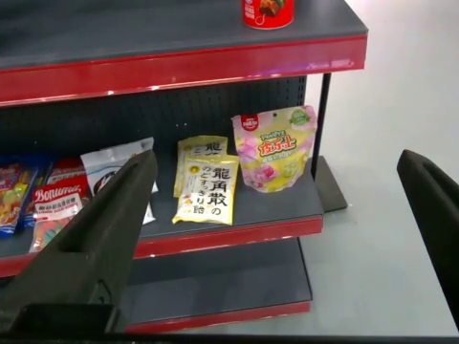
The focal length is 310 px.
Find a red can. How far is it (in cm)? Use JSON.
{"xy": [278, 15], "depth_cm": 37.9}
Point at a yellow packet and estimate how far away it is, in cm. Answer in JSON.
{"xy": [210, 171], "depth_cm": 76.6}
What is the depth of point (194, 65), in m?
0.373
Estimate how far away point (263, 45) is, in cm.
37.3
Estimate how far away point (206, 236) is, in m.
0.693
